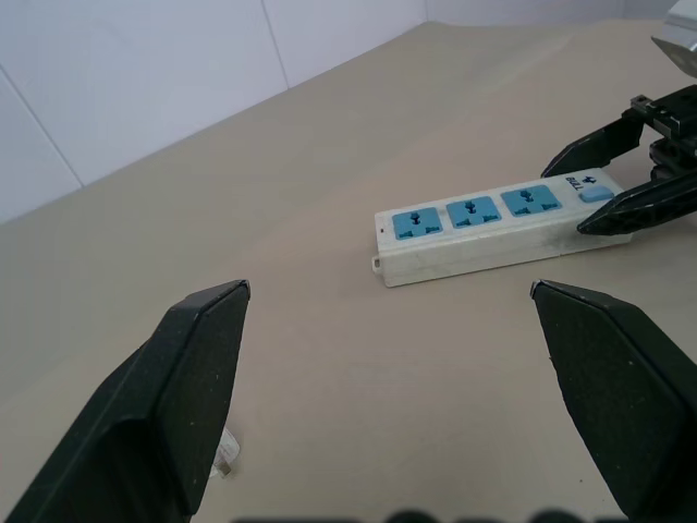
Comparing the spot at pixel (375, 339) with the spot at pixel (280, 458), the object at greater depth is the spot at pixel (375, 339).
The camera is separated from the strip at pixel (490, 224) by 11.5 in.
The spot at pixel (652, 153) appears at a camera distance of 11.0 in.
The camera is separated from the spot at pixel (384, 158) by 18.5 in.
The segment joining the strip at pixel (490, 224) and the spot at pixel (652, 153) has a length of 4.5 in.
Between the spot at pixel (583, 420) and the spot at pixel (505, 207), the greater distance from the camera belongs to the spot at pixel (505, 207).
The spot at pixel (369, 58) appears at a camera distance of 32.3 in.
